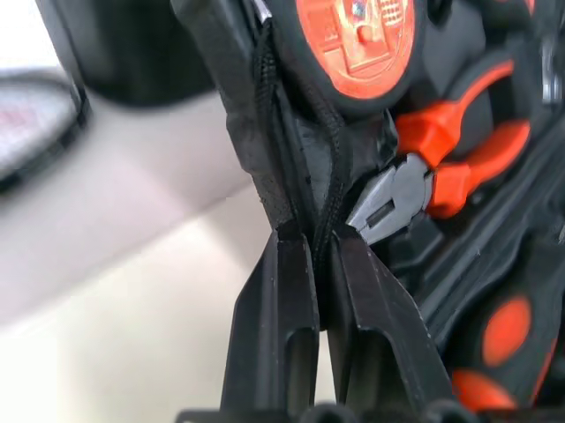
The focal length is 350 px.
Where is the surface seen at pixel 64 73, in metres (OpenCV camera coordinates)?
(-0.224, -0.146, 0.354)

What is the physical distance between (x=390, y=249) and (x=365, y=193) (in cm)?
2.5

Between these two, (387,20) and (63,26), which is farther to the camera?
(63,26)

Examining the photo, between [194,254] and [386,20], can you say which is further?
[194,254]

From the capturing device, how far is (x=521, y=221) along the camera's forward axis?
0.148 meters

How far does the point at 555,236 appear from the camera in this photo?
152 millimetres

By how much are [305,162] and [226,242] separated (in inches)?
4.24

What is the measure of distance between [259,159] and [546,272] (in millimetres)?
126

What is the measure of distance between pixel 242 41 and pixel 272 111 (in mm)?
17

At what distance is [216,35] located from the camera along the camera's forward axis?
0.082 meters

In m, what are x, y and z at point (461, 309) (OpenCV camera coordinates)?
(0.067, 0.036, 0.129)

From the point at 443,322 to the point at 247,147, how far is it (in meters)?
0.090

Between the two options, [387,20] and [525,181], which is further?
[525,181]

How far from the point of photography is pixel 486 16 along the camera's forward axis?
0.141 metres

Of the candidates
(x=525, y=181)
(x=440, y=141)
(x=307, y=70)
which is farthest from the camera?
(x=525, y=181)

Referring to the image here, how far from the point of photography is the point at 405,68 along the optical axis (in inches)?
4.22

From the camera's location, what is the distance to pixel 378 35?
0.100 metres

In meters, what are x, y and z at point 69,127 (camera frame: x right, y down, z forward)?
(-0.178, -0.073, 0.288)

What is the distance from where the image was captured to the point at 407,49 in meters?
0.107

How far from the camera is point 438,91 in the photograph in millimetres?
127

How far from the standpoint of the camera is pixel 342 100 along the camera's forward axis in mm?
95

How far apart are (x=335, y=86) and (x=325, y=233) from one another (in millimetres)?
40

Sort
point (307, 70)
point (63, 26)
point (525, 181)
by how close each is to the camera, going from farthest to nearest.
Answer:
point (63, 26) → point (525, 181) → point (307, 70)
